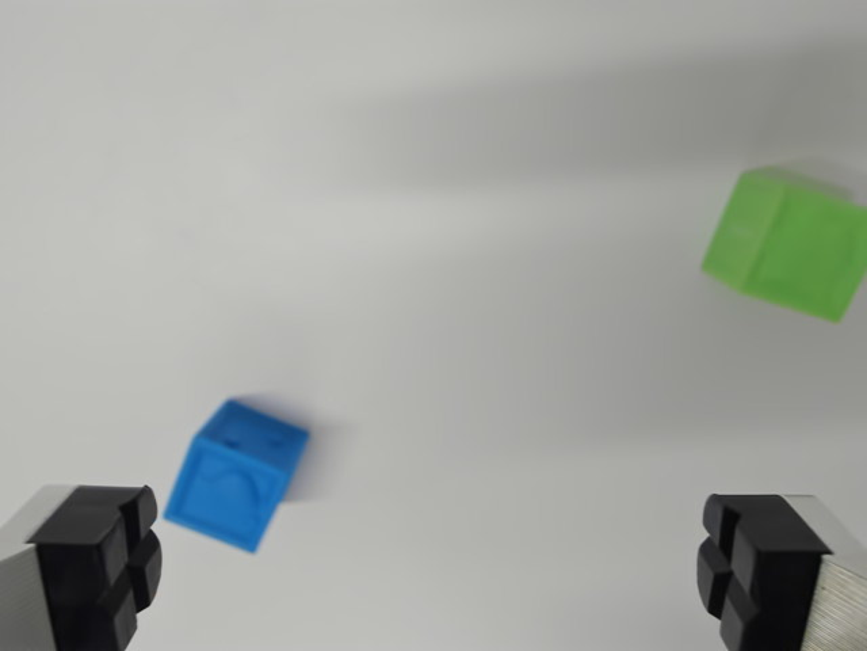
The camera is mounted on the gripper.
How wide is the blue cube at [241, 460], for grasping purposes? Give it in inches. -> Approximately 2.1 inches.
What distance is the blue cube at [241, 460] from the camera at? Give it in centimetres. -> Approximately 36.5 centimetres.
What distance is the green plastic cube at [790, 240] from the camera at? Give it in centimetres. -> Approximately 32.3 centimetres.
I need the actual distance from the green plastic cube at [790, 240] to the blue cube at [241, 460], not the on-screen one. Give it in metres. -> Approximately 0.294 metres.
